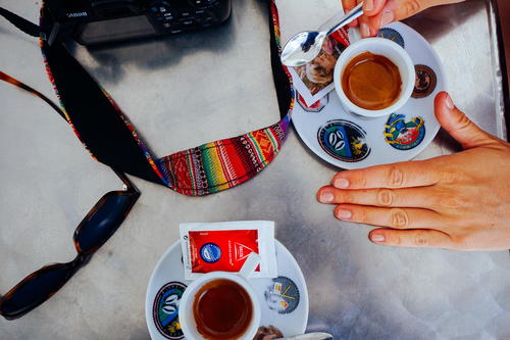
I'd like to know the width of the white espresso cup at 386,52. Answer in metres.

0.058

camera to the white saucer at 267,290 distance pls
Answer in metres.

0.349

Let me know the length of the white saucer at 267,290. Answer in metres.

0.118

